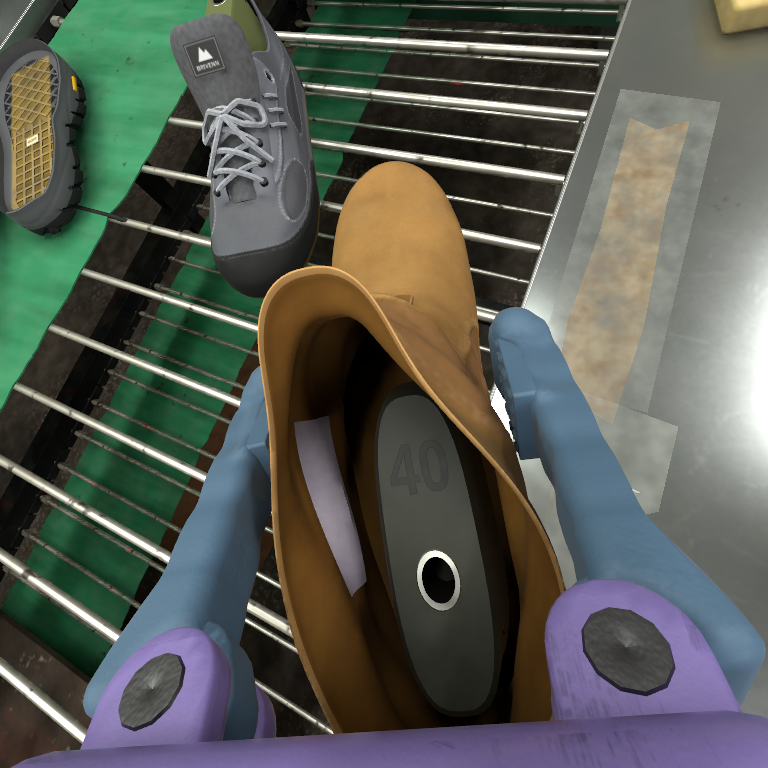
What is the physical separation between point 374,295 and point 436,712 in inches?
4.99

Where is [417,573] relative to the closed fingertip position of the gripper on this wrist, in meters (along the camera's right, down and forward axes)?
(0.006, 0.054, -0.025)

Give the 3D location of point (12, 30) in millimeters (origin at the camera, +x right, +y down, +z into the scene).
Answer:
(-543, -517, 595)

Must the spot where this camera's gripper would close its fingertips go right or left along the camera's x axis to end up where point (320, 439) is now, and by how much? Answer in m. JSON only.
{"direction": "left", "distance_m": 0.022}

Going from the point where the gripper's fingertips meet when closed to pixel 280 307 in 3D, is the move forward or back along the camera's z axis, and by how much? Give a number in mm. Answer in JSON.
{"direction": "back", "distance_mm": 44}

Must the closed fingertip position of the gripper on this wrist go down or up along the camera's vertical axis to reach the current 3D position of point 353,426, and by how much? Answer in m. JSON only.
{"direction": "down", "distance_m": 0.020}

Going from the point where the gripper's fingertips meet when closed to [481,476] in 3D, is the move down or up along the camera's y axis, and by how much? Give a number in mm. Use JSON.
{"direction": "down", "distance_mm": 34}

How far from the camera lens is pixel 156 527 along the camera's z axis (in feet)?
2.506

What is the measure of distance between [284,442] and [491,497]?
3.29 inches

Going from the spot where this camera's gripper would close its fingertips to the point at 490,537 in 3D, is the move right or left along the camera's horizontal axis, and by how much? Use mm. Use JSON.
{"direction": "right", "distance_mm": 29}

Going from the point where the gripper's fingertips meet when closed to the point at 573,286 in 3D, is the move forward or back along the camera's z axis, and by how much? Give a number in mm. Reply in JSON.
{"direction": "forward", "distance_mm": 170}

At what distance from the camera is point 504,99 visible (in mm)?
1286

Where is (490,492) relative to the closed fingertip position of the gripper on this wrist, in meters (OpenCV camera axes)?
(0.035, 0.042, 0.011)

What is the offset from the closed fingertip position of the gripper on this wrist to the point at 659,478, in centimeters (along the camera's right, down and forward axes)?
(17.2, 6.3, 12.4)

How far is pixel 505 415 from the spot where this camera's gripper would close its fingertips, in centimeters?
17.8

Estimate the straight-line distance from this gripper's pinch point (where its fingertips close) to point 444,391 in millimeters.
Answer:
41

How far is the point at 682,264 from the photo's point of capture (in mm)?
292

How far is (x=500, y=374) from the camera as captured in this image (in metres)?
0.118

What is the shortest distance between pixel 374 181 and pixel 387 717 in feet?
0.766

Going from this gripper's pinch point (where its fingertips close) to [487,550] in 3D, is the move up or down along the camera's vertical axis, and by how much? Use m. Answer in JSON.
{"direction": "down", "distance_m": 0.049}
